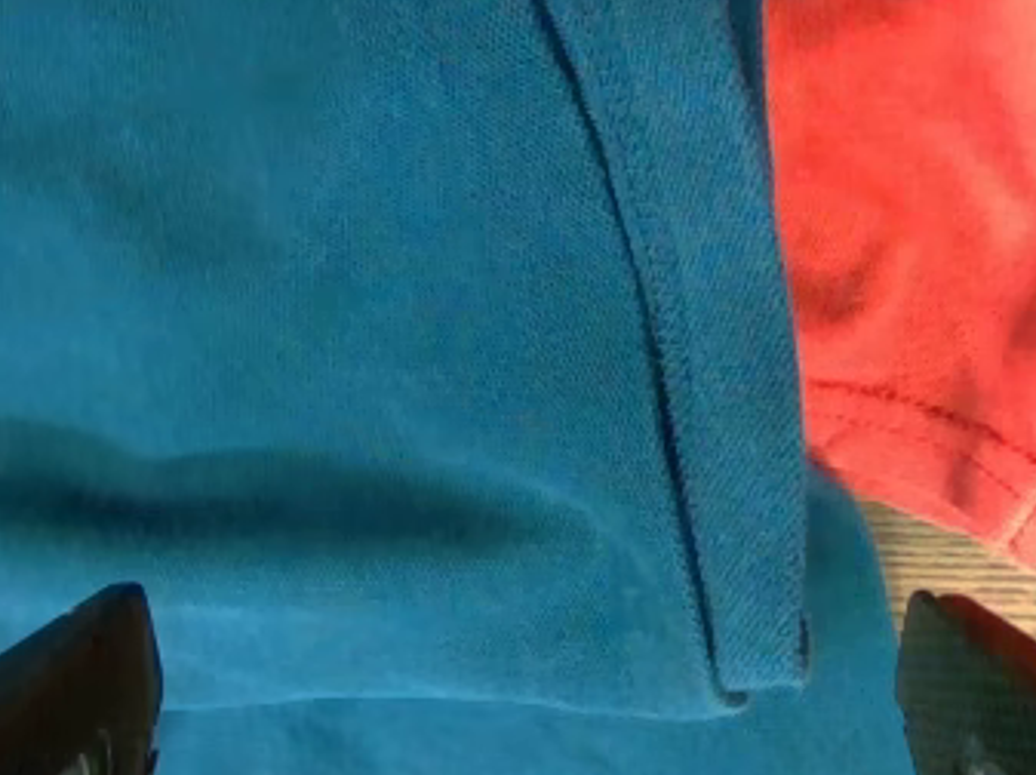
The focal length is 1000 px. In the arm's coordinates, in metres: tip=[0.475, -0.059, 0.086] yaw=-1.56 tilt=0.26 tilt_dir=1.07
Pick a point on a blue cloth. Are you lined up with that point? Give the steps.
Blue cloth: pixel (185, 262)
Where the gripper would land: (641, 382)
Error right in the image ≈ -0.089 m
Error up in the image ≈ 0.007 m
Image right, in the arm's axes = (cos(yaw), sin(yaw)) = (cos(-1.56), sin(-1.56)) = (0.011, -1.000)
Image up, in the arm's axes = (-sin(yaw), cos(yaw)) = (1.000, 0.011)
Move = error right × image right + error up × image up = -0.089 × (0.011, -1.000) + 0.007 × (1.000, 0.011) = (0.006, 0.089) m
New position = tip + move = (0.475, -0.059) + (0.006, 0.089) = (0.481, 0.030) m
Length of the move = √(0.006² + 0.089²) = 0.089 m
Lined up (within 0.02 m)? 0.089 ≥ 0.02, so no
